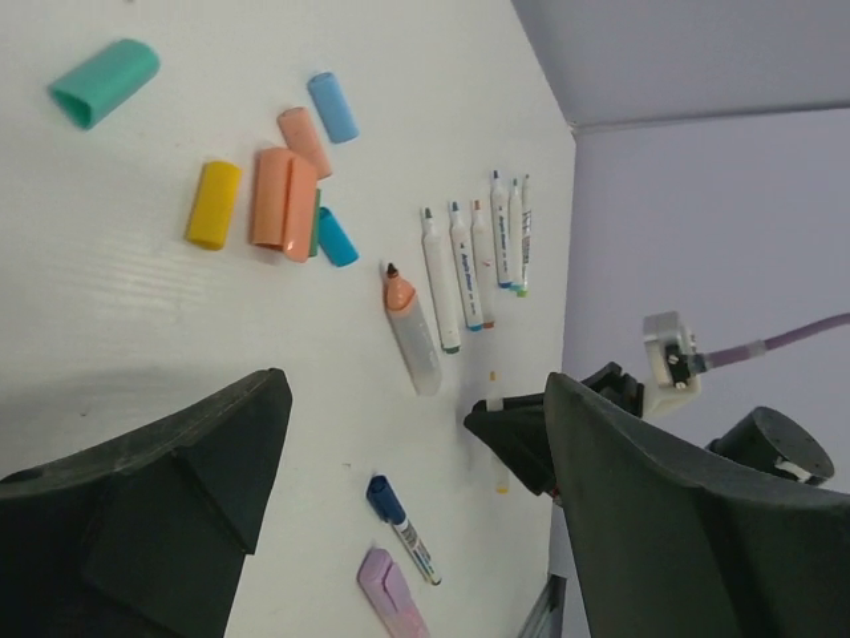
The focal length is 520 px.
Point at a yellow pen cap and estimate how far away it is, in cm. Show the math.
Location: (219, 176)
Edges: (203, 248), (224, 163)
Span in pixels = √((224 − 203)² + (248 − 163)²) = 88 px
Actual span ≈ 3.1 cm
Distance from the camera = focal length × actual span / span in pixels = 520 × 3.1 / 88 = 18.3 cm
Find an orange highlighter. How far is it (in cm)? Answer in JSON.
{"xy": [403, 305], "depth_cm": 30.4}
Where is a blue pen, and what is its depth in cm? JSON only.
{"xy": [379, 492], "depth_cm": 30.0}
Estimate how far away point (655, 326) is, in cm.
34.5
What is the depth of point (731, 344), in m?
0.758
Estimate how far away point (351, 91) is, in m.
0.263
